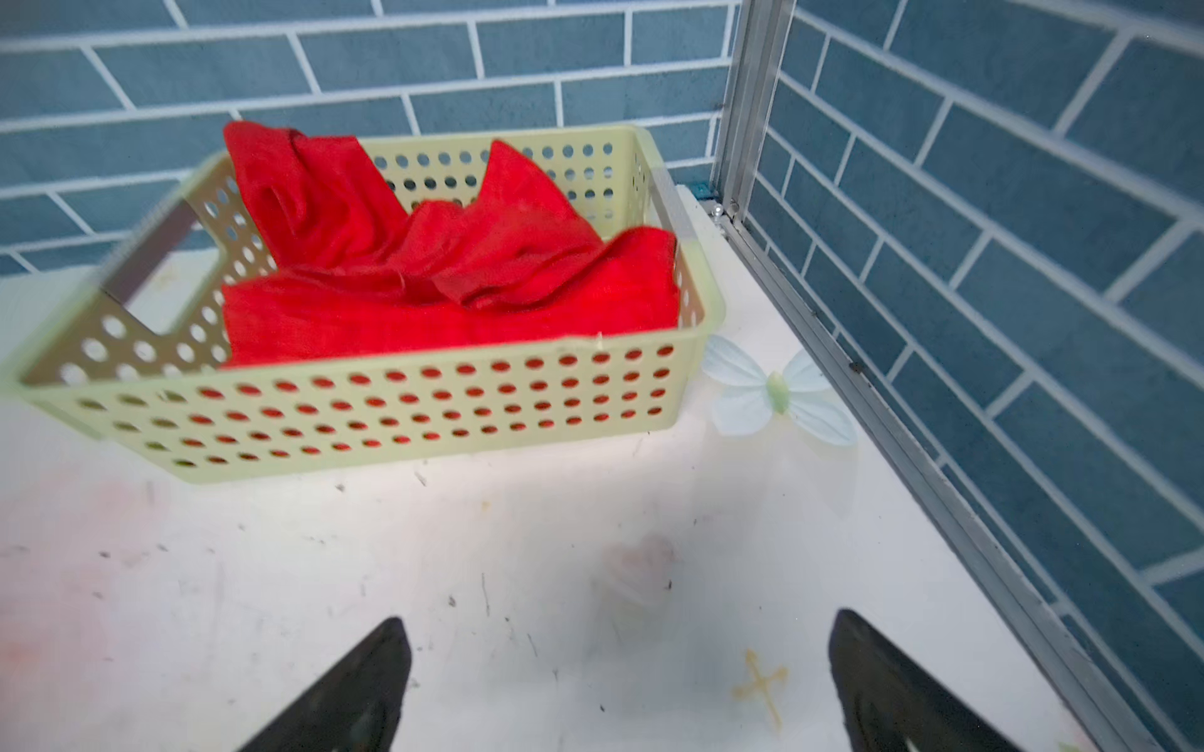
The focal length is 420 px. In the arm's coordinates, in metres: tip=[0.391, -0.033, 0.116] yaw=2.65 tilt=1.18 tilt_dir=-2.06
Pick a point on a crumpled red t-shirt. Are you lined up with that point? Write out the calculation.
Crumpled red t-shirt: pixel (457, 281)
Going straight down, the gripper lands at: (609, 699)
Offset right in the picture ≈ -0.070 m
Offset up in the picture ≈ 0.137 m
Picture right, in the arm's axes = (cos(yaw), sin(yaw)) = (cos(2.65), sin(2.65)) = (-0.882, 0.472)
Picture up, in the arm's axes = (-sin(yaw), cos(yaw)) = (-0.472, -0.882)
Move = offset right * picture right + offset up * picture up = -0.070 * (-0.882, 0.472) + 0.137 * (-0.472, -0.882) = (-0.003, -0.154) m
New position = tip + move = (0.391, -0.033) + (-0.003, -0.154) = (0.388, -0.187) m
Distance to move = sqrt((-0.003)^2 + (-0.154)^2) = 0.154 m
Lined up (within 0.02 m)? 0.154 >= 0.02, so no
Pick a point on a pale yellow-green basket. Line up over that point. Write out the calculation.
Pale yellow-green basket: pixel (390, 424)
Going straight down, the gripper lands at: (609, 699)
Offset right in the picture ≈ -0.110 m
Offset up in the picture ≈ 0.101 m
Picture right, in the arm's axes = (cos(yaw), sin(yaw)) = (cos(2.65), sin(2.65)) = (-0.882, 0.472)
Picture up, in the arm's axes = (-sin(yaw), cos(yaw)) = (-0.472, -0.882)
Move = offset right * picture right + offset up * picture up = -0.110 * (-0.882, 0.472) + 0.101 * (-0.472, -0.882) = (0.049, -0.141) m
New position = tip + move = (0.391, -0.033) + (0.049, -0.141) = (0.440, -0.174) m
Distance to move = sqrt(0.049^2 + (-0.141)^2) = 0.149 m
Lined up already (within 0.02 m)? 0.149 >= 0.02, so no
